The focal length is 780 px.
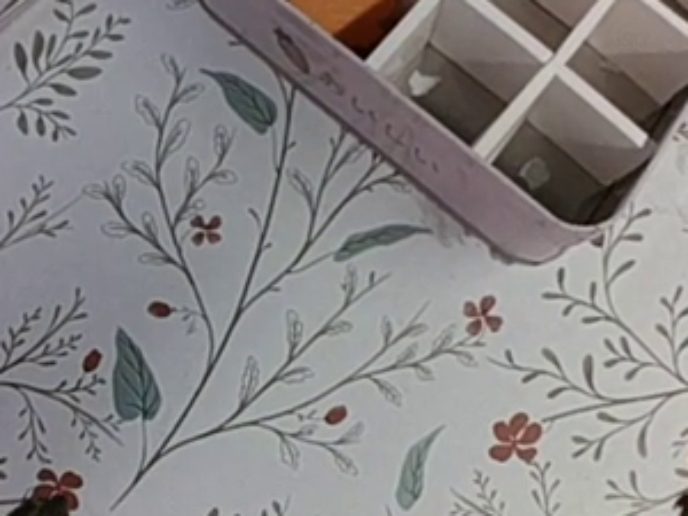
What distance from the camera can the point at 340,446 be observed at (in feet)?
0.879

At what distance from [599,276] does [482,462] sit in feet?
0.266

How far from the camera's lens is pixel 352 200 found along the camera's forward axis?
0.925 feet

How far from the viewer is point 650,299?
0.281 m

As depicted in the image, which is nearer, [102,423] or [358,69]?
[358,69]

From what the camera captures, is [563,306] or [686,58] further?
[563,306]

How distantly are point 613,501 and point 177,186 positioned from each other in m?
0.197

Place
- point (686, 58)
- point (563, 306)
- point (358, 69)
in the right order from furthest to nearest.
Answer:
1. point (563, 306)
2. point (686, 58)
3. point (358, 69)

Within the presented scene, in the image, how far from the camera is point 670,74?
0.268 m

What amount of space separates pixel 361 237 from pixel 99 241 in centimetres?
9.5

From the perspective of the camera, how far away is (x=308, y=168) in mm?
283

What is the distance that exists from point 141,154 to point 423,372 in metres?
0.129

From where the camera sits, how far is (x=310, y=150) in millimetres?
284

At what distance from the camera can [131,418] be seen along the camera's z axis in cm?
26.6

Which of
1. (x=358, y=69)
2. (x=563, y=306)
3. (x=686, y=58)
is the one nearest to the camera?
(x=358, y=69)

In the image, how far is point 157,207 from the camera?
27.8 centimetres

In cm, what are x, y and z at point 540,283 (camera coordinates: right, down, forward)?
(7.1, 1.0, 28.0)

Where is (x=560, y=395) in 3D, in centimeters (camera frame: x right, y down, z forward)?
(7.8, 5.1, 27.4)

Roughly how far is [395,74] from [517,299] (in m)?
0.092

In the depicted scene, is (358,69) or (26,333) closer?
(358,69)

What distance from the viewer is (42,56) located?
0.285 meters

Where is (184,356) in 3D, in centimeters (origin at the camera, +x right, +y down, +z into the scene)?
(-5.6, 3.5, 27.0)

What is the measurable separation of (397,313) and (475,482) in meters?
0.067
